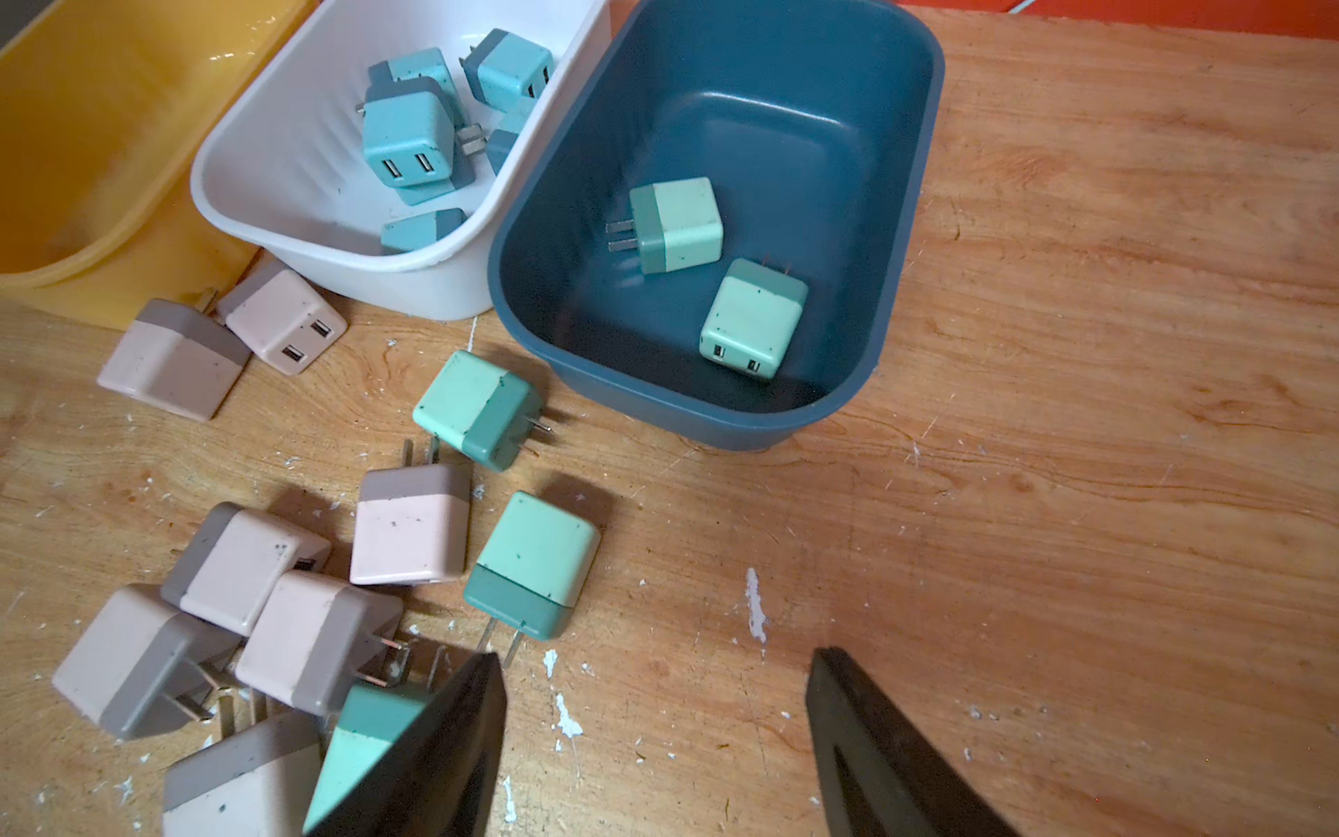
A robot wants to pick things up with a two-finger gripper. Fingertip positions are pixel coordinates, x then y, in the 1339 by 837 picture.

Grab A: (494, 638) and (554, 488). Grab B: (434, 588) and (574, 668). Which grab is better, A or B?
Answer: A

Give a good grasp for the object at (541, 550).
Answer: [[483, 537], [608, 598]]

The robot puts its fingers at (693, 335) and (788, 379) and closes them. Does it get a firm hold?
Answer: Yes

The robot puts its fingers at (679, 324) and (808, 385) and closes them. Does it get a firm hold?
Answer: No

